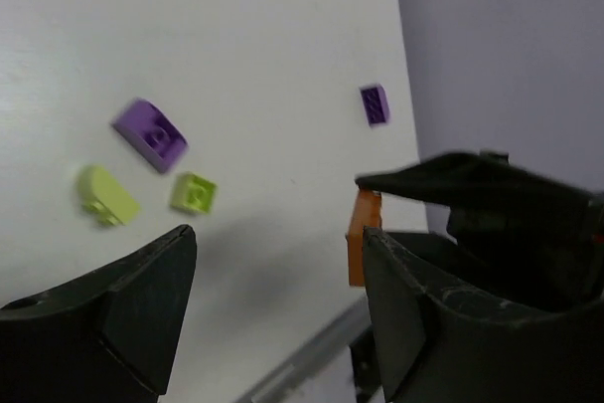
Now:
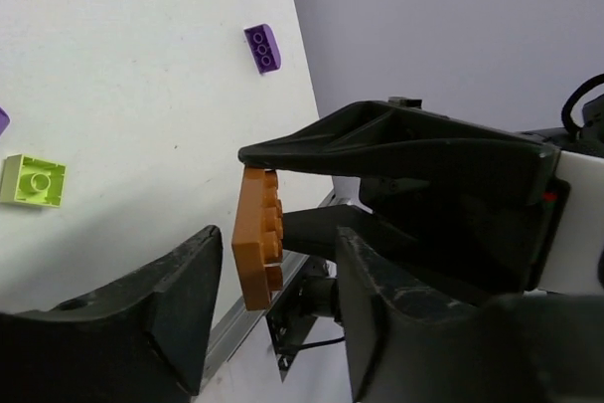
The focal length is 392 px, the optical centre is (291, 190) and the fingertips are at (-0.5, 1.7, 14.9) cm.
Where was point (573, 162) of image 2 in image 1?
out of view
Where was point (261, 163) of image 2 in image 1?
[371, 188]
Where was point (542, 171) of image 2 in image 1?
[591, 216]
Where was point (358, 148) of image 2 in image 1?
[449, 186]
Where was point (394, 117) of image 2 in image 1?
[482, 166]
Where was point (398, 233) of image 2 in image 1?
[475, 259]
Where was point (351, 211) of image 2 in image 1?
[438, 239]
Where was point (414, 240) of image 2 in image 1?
[486, 265]
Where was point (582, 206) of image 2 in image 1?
out of view
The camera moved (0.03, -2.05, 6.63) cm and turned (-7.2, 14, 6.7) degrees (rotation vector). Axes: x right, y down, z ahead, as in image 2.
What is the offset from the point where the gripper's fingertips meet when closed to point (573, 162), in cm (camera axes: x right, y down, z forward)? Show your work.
Same point in image 1: out of view, so can't triangulate
Depth ≈ 14.3 cm
Right of the camera ≈ 10.5 cm
Down from the camera ≈ -1.0 cm
From the fingertips = (right, down, depth) − fingertips = (10.5, -1.0, 14.3) − (-0.5, 1.7, 14.9) = (11.0, -2.7, -0.6) cm
Would the fingertips close on that exact spot? no
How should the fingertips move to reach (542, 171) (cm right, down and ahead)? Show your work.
Same point in image 1: (591, 216)
Lens distortion: small
Corrected for the turn = (591, 216) rotated by (7.2, -14, -6.7) degrees = (460, 141)
Parallax in x = 460 − 542 = -82 px
Pixels from centre = 460 − 291 = 169 px
Depth = (focal length × move right − pixels from centre × move ahead) / parallax = (392 × 0.03 − 169 × 6.63) / (-82) = (11.76 − 1120.47) / (-82) = -1108.71 / (-82) = 13.5 cm
Right of the camera ≈ 8.8 cm
Down from the camera ≈ -0.7 cm
From the fingertips = (right, down, depth) − fingertips = (8.8, -0.7, 13.5) − (-0.5, 1.7, 14.9) = (9.3, -2.4, -1.4) cm
Would the fingertips close on that exact spot? no
